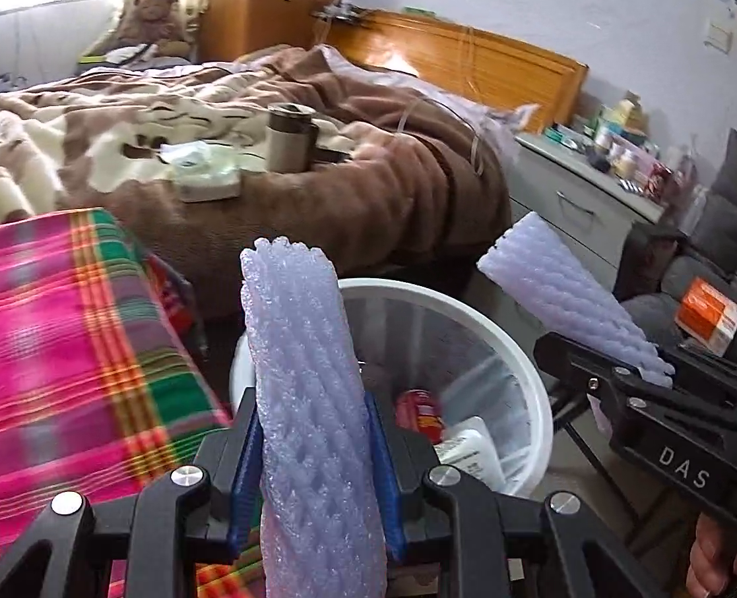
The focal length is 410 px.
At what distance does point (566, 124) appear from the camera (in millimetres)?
1094

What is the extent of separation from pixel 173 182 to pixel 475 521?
2.017 ft

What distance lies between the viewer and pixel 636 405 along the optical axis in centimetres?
10.6

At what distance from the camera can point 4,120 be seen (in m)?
0.652

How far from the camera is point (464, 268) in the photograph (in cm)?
111.9

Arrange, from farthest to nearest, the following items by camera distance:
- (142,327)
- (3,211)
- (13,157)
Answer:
(13,157) > (3,211) > (142,327)

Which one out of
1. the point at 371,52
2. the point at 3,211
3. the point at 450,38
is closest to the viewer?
the point at 3,211

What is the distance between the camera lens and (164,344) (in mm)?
264

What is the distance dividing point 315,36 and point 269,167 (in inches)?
57.43

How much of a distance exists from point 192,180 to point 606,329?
56.5 centimetres

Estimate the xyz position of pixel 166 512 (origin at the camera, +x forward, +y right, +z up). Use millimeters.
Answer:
(60, -36, -40)

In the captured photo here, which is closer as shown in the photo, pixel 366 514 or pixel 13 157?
pixel 366 514

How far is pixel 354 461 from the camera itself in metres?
0.097

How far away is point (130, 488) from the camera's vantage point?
6.96 inches

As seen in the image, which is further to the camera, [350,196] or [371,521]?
[350,196]

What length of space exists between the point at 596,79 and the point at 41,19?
9.141ft

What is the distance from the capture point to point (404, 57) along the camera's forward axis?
149.4 centimetres

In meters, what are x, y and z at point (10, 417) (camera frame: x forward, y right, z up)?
(0.175, -0.224, -0.078)

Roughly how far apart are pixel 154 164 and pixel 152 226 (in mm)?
189

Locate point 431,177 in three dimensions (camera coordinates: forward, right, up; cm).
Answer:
(83.1, 13.8, 25.5)

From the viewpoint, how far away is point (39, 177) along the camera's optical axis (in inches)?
18.99

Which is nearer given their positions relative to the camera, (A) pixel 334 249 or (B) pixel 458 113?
(A) pixel 334 249

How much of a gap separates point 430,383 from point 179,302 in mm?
340
